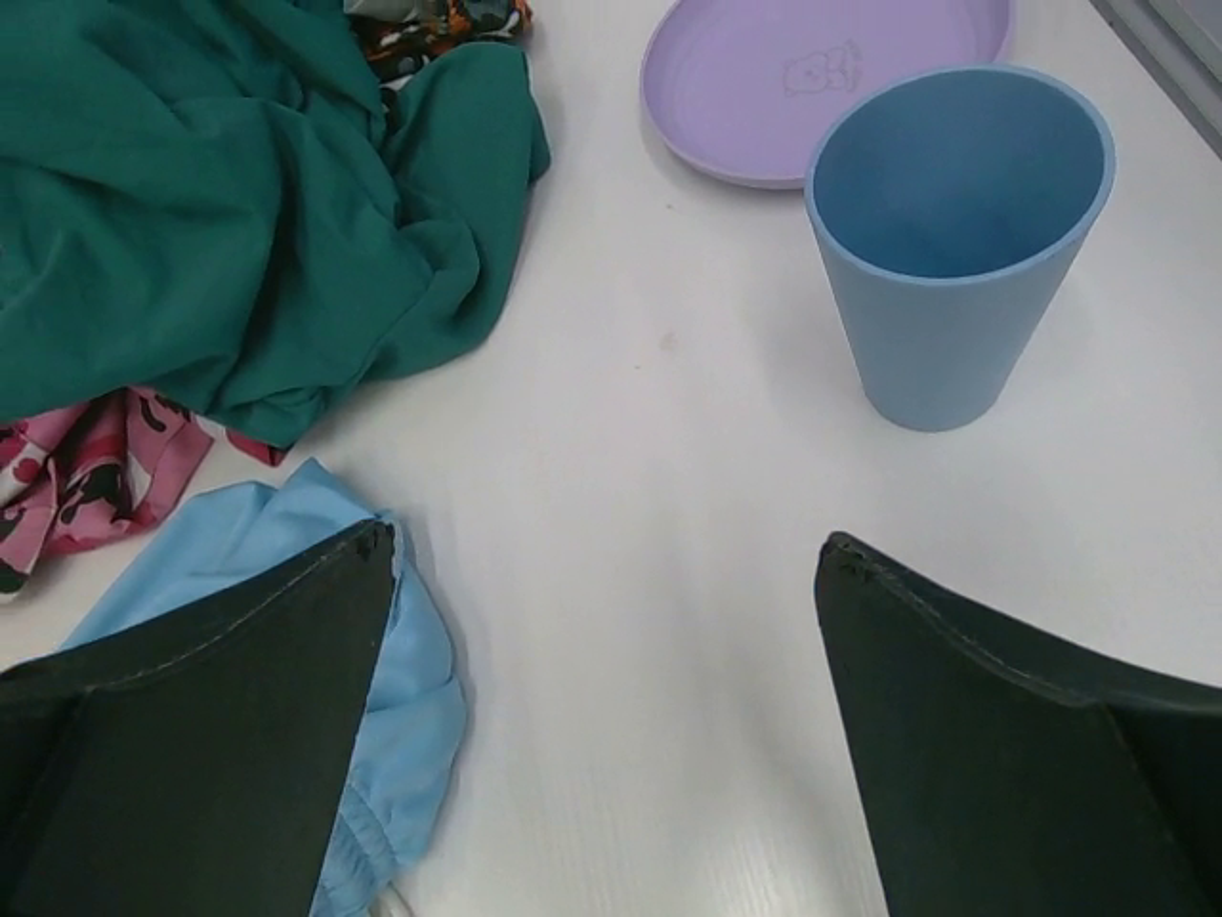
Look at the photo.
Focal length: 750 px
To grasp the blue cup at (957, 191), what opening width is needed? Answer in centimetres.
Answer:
~8.6 cm
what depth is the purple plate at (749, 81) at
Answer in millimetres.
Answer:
~434 mm
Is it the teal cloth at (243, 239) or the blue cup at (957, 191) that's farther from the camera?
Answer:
The teal cloth
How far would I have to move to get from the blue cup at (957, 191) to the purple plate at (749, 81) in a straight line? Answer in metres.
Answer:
~0.198 m
